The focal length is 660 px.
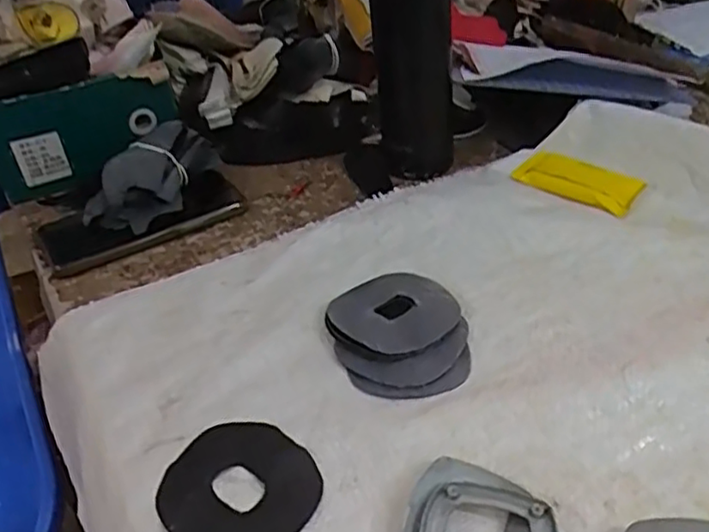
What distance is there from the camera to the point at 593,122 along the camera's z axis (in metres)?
0.60

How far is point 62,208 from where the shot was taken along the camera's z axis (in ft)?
1.98

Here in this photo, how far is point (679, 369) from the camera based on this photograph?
38.4 centimetres

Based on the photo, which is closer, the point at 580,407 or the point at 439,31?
the point at 580,407

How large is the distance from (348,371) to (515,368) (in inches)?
4.02

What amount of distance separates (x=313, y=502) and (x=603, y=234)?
0.31m

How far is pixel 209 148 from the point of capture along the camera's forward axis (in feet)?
2.10

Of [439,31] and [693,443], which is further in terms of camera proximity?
[439,31]

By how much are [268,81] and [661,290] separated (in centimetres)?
46.1

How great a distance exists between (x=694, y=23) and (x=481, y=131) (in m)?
0.38

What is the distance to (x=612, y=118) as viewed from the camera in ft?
1.95

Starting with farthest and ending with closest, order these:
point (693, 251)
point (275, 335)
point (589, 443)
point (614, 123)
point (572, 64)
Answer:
point (572, 64) → point (614, 123) → point (693, 251) → point (275, 335) → point (589, 443)

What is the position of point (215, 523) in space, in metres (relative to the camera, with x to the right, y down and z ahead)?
(-0.069, 0.129, 0.331)

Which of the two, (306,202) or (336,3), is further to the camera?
(336,3)

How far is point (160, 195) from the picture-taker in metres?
0.56

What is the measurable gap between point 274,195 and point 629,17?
18.75 inches

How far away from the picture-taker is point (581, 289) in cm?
46.3

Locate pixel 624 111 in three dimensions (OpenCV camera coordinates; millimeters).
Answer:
(242, -139, 592)

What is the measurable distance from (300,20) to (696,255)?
55.8 cm

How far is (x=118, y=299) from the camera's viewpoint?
48.1cm

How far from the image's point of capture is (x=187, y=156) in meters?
0.61

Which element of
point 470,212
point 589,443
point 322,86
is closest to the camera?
point 589,443

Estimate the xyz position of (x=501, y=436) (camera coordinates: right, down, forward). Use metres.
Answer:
(0.081, 0.093, 0.362)
